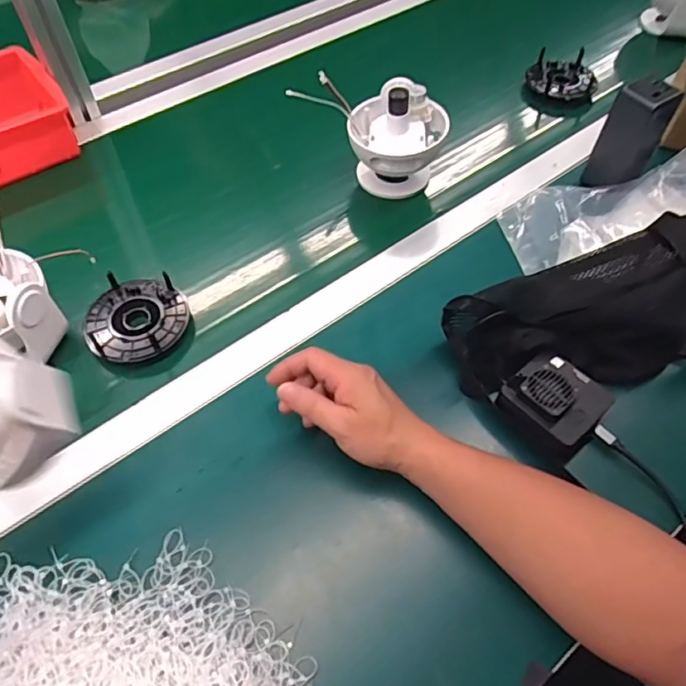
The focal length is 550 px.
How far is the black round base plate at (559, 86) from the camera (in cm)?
77.3
